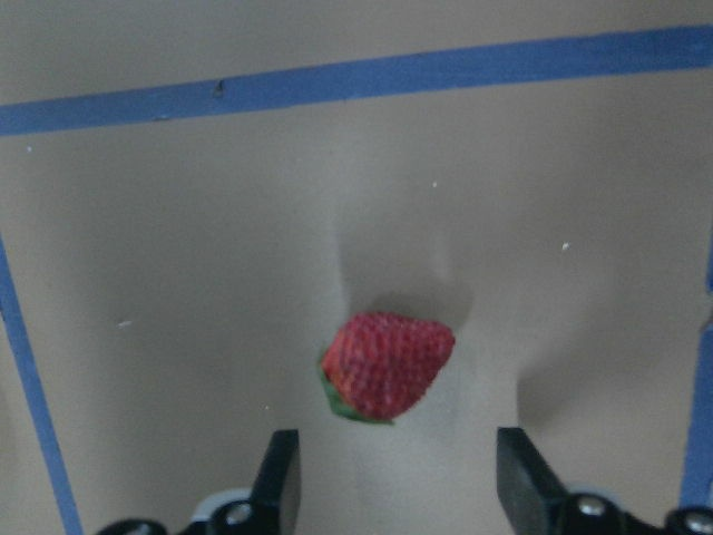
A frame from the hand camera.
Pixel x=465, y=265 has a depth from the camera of 14.7 cm.
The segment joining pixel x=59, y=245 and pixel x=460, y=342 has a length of 13.8 cm.
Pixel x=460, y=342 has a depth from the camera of 15.4 cm.
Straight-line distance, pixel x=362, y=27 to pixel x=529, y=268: 7.8 cm.
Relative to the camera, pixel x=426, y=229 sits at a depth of 14.6 cm.
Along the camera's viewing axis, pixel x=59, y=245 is 17.7 cm out.
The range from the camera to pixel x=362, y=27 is 13.5 cm.
